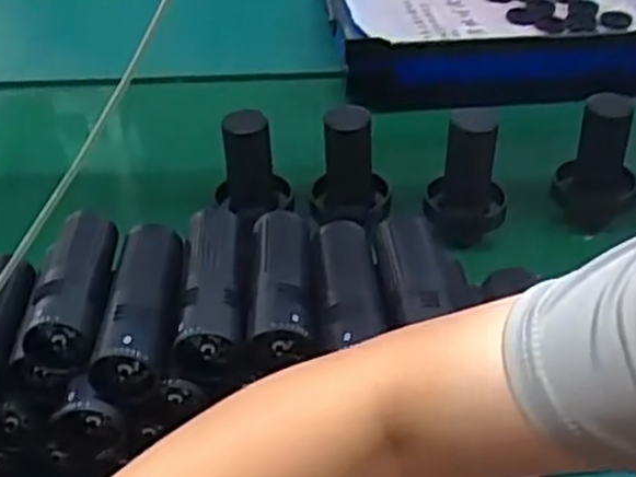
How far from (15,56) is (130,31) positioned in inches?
7.46

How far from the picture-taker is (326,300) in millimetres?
656

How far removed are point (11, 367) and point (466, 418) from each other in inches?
16.79

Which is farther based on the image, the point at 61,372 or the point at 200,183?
the point at 200,183

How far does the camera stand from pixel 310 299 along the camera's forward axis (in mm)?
653

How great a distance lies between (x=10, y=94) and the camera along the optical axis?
133.1 centimetres

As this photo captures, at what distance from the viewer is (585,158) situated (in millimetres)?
980

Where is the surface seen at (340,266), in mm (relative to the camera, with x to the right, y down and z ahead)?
(20, 24, 697)

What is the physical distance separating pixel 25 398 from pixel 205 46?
868mm

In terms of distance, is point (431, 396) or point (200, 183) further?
point (200, 183)

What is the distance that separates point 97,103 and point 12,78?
0.461ft

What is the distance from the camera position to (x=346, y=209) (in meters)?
0.991

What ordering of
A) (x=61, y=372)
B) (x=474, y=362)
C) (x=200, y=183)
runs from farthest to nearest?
1. (x=200, y=183)
2. (x=61, y=372)
3. (x=474, y=362)

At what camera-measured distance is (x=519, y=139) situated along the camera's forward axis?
3.802 feet

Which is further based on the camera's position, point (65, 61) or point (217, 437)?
point (65, 61)

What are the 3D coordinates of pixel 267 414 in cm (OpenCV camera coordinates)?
(-2.5, 8.7, 40.2)

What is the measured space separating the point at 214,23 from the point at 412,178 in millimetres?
492

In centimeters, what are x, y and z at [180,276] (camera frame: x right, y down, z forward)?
(-12.1, 3.3, 70.5)

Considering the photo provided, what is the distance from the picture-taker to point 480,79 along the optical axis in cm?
122.9

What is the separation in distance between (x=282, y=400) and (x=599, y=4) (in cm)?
124.9

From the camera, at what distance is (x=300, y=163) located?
1122 millimetres

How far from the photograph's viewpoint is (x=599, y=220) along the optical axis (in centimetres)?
101.2

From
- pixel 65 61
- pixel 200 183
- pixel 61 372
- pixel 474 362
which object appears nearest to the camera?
pixel 474 362
